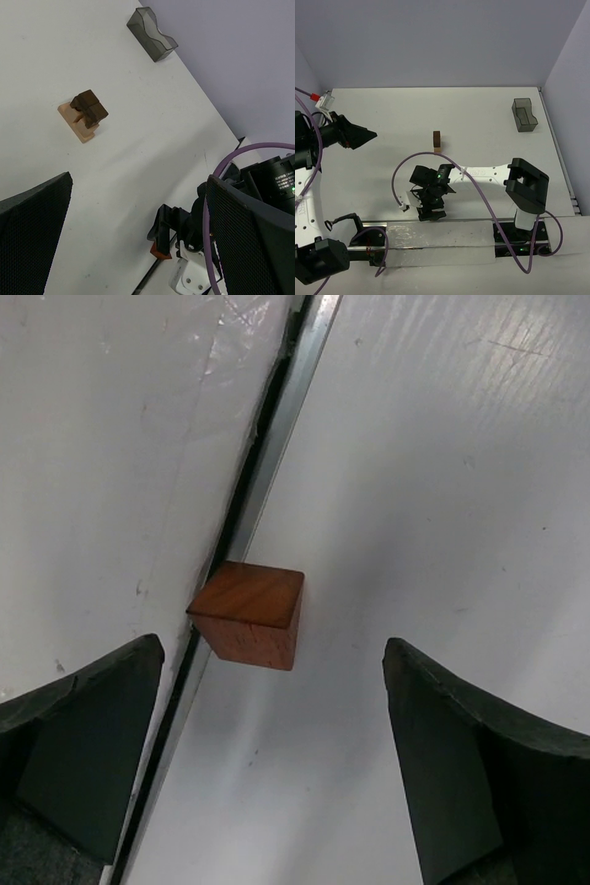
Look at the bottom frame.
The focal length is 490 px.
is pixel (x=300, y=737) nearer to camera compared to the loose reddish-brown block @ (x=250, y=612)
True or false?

False.

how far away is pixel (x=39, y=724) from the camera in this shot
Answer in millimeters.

80 mm.

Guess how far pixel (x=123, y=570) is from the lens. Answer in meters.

0.176 m.

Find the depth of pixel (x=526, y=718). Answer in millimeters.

86 mm.

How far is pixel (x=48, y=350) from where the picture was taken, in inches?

5.9 in.

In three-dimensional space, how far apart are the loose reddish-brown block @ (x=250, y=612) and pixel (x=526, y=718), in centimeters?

7.8 cm.

